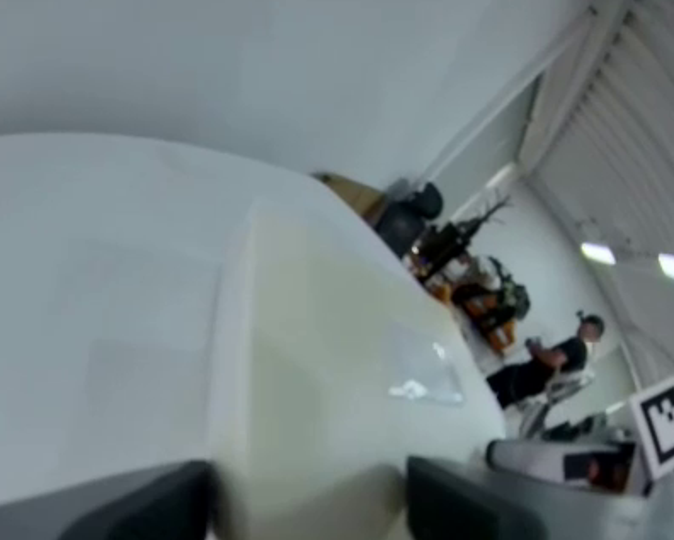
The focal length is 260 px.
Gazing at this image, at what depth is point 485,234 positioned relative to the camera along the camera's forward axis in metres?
4.454

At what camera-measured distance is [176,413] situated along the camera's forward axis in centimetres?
10.6

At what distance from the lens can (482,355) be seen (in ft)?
12.550

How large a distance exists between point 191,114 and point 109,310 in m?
0.420

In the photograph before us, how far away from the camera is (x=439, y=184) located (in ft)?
7.471

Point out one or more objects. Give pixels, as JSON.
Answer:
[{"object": "folder", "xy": [324, 394]}]

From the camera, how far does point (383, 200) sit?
1.301 m

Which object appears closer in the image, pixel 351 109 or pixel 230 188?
pixel 230 188

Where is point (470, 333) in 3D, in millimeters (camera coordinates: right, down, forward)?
(2286, 975, 4059)

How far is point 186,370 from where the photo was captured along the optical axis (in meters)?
0.127

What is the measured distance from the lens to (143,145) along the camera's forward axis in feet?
0.881

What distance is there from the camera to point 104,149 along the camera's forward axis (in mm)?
222

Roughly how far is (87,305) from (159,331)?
4.8 centimetres

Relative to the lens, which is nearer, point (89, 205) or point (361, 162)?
point (89, 205)

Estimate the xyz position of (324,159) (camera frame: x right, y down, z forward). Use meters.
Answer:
(-0.034, -0.334, 0.775)

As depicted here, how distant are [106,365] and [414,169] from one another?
1417mm

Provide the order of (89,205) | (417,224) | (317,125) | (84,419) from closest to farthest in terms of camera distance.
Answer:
(84,419), (89,205), (317,125), (417,224)

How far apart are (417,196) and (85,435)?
138.0cm
